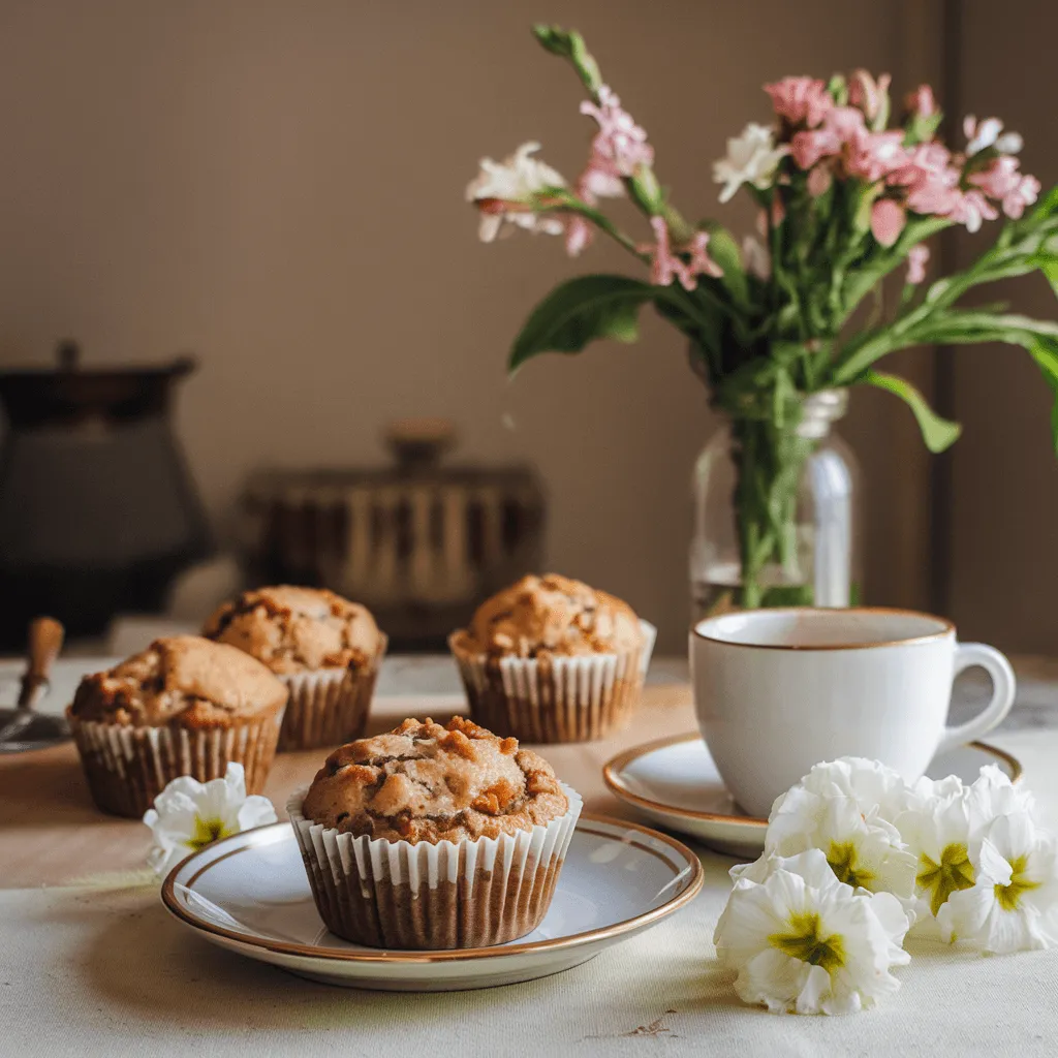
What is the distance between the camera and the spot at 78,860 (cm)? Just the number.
70.6
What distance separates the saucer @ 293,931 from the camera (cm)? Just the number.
61.1
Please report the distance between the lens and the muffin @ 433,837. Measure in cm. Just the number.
59.8
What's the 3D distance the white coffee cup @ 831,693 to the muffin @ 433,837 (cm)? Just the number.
14.0
